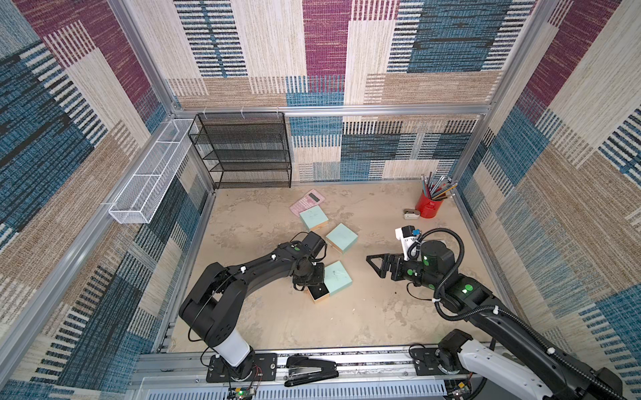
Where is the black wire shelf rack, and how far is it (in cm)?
(235, 149), 111.9 cm
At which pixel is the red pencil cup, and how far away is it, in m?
(427, 208), 1.039 m
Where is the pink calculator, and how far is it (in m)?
(311, 199), 1.146 m
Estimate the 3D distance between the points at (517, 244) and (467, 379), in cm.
47.2
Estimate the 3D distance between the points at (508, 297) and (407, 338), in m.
0.44
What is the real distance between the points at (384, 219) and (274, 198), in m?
0.50
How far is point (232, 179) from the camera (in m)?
1.24
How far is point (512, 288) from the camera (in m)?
0.91
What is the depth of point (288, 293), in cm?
89.5
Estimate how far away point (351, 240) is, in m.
0.99
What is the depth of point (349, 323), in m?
0.83
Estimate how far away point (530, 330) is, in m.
0.47
